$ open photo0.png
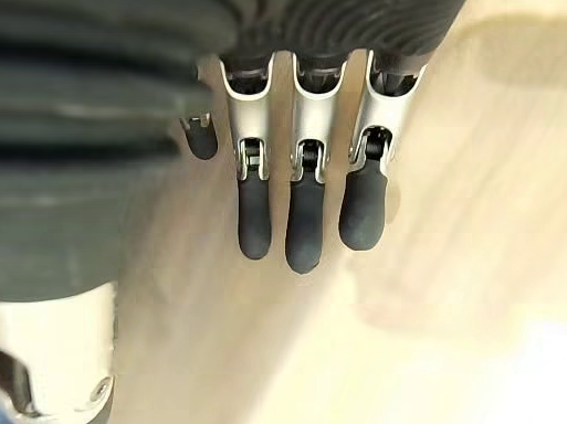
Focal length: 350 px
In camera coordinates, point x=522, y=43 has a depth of 13.2 cm.
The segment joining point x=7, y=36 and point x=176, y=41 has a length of 2.3 cm.
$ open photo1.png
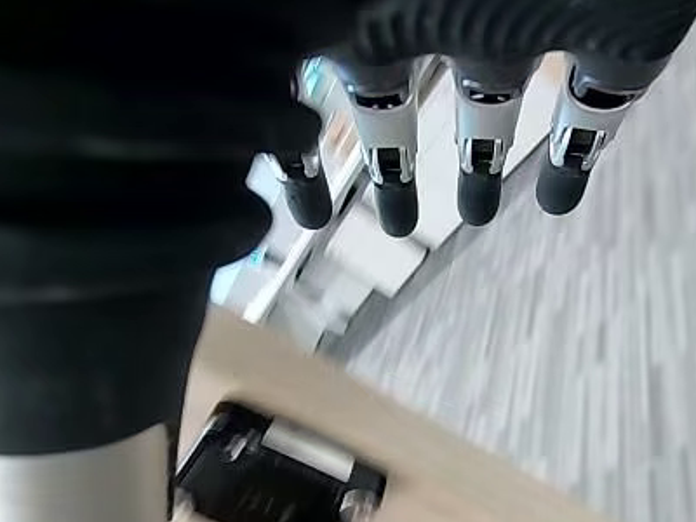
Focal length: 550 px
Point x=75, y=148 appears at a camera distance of 4.9 cm.
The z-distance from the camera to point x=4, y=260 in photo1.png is 5.1 cm.
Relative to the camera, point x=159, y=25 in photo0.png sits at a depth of 5.0 cm.
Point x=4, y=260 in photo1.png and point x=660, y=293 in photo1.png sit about 140.3 cm from each other.
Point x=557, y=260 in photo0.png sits 11.9 cm from the camera.
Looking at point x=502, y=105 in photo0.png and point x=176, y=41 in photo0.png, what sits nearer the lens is point x=176, y=41 in photo0.png.
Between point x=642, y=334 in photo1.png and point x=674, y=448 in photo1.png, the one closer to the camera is point x=674, y=448 in photo1.png.
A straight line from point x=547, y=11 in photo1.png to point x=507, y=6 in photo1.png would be 0.6 cm long.
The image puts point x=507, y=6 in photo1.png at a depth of 7.3 cm.
